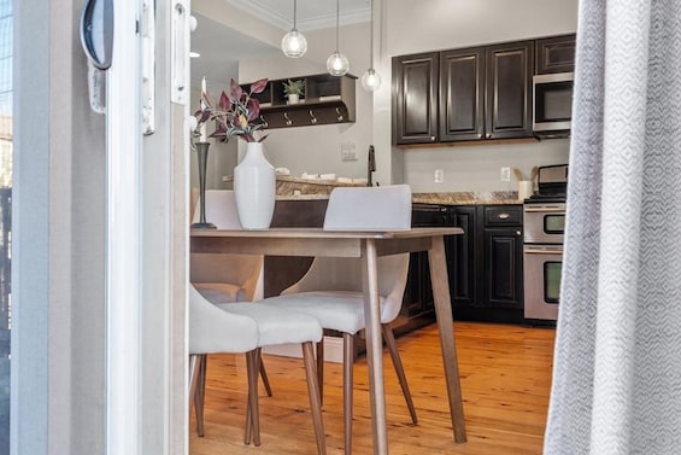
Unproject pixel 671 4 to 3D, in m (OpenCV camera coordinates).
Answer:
(0.28, -0.19, 0.50)

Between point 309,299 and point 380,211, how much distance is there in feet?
1.91

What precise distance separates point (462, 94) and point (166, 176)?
468cm

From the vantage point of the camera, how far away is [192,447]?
81.4 inches

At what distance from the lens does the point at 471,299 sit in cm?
489

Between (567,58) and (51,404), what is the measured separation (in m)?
4.88

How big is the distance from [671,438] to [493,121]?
4.74m

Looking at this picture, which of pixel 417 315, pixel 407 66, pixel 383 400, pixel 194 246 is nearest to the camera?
pixel 383 400

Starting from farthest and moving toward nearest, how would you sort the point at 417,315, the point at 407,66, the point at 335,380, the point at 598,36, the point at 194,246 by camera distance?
the point at 407,66
the point at 417,315
the point at 335,380
the point at 194,246
the point at 598,36

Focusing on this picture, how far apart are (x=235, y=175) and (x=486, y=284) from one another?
3.14 meters

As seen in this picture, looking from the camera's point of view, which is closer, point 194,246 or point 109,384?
point 109,384

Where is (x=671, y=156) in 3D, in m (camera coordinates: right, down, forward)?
(0.28, -0.06, 0.50)

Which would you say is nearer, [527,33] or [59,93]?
[59,93]

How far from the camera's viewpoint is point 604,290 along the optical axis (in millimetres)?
482

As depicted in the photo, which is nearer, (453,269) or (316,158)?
(453,269)

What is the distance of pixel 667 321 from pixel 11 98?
2.26 feet

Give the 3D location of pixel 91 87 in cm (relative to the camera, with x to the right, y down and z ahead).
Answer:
(-28, -16, 67)

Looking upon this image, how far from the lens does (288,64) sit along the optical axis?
21.6ft

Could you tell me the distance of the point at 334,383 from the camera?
9.69 ft

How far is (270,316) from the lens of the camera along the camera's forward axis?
1769 mm

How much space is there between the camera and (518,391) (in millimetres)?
2769

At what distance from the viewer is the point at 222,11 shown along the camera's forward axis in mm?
5529

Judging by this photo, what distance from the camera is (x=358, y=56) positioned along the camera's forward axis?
5.94 meters
